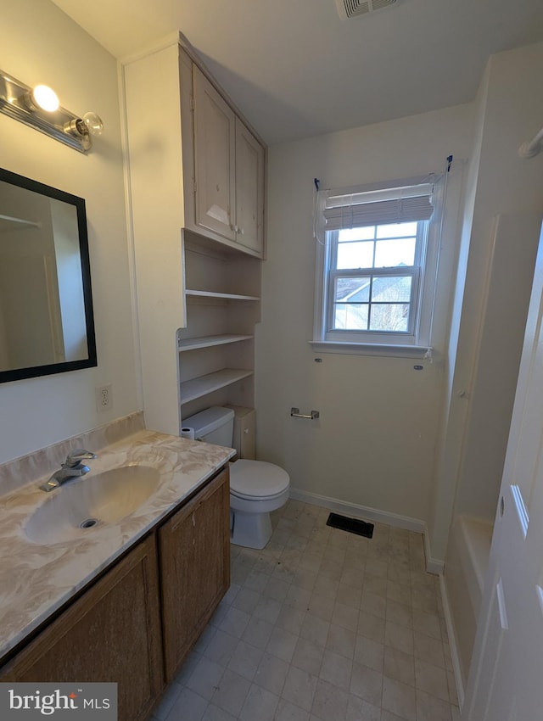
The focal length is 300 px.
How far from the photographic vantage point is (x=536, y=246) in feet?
4.26

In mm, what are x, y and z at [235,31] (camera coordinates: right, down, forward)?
(-145, -1322, 1202)

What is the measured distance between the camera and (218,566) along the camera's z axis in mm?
1353

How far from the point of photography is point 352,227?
192 centimetres

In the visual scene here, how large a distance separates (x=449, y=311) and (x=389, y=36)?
1.29 meters

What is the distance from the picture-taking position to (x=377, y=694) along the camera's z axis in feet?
3.81

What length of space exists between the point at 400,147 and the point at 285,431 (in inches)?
78.4

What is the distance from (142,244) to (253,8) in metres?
0.99

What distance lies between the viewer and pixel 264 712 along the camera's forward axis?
3.61 ft

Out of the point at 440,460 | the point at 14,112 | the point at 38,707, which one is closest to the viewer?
the point at 38,707

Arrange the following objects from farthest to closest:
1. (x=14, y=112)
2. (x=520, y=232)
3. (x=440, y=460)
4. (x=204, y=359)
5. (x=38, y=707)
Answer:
(x=204, y=359)
(x=440, y=460)
(x=520, y=232)
(x=14, y=112)
(x=38, y=707)

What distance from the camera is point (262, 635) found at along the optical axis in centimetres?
137

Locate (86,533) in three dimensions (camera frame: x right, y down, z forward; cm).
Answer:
(-57, 53, 92)

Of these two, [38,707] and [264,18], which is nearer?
[38,707]

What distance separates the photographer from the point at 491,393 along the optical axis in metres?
1.44

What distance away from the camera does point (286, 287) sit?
214 centimetres

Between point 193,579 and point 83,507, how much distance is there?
509 mm

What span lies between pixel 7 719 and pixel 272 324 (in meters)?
1.98

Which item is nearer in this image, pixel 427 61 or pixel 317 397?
pixel 427 61

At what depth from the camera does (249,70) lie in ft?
4.58

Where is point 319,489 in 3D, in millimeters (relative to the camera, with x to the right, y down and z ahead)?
(364, 975, 2268)

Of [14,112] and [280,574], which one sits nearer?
[14,112]

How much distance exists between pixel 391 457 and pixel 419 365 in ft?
2.16
